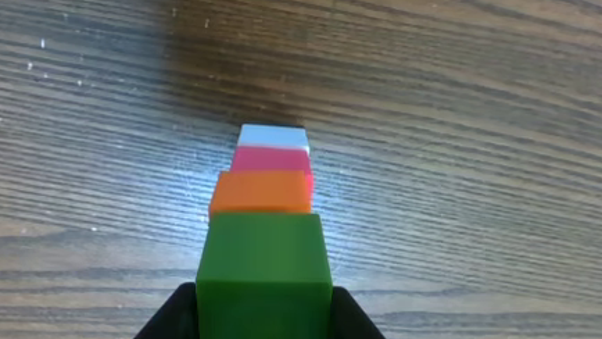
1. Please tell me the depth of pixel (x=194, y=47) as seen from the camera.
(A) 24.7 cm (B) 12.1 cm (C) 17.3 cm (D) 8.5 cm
(C)
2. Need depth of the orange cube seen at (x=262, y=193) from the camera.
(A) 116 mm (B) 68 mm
(A)
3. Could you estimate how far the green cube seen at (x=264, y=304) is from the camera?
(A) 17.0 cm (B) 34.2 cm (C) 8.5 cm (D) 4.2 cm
(C)
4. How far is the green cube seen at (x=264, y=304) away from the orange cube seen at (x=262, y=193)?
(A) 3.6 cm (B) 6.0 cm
(A)
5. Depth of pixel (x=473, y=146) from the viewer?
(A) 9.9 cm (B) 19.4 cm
(B)
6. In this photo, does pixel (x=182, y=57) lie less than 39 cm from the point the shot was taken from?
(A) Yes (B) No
(A)
